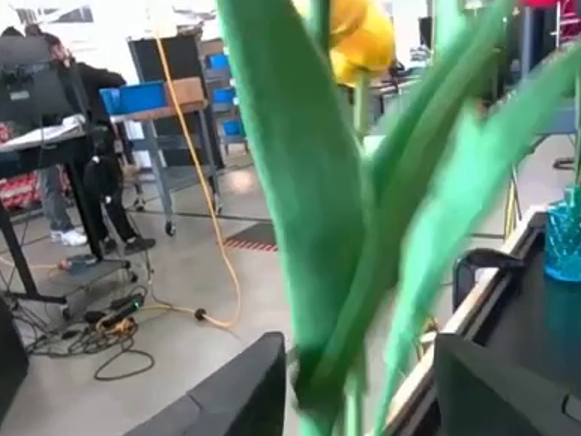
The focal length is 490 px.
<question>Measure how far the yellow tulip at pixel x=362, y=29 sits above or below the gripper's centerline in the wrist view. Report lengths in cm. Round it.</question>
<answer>Up: 8 cm.</answer>
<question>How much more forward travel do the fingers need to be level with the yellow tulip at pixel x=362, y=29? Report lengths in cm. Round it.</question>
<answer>Approx. 9 cm.</answer>
